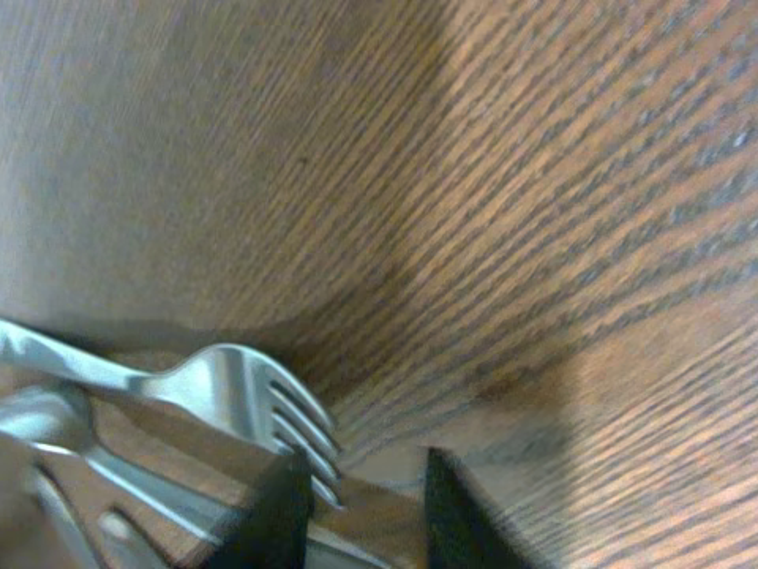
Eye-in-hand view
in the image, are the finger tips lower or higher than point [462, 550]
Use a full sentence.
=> In the image, the finger tips appear higher than point [462, 550].
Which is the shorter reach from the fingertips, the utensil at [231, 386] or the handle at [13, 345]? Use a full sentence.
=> The fingertips lie closer to one of the utensil at [231, 386] and the handle at [13, 345]: the utensil.
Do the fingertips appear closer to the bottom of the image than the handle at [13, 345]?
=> Yes.
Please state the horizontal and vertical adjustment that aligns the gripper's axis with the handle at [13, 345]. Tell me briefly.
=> You'd move 13.8 cm left and 3.5 cm down.
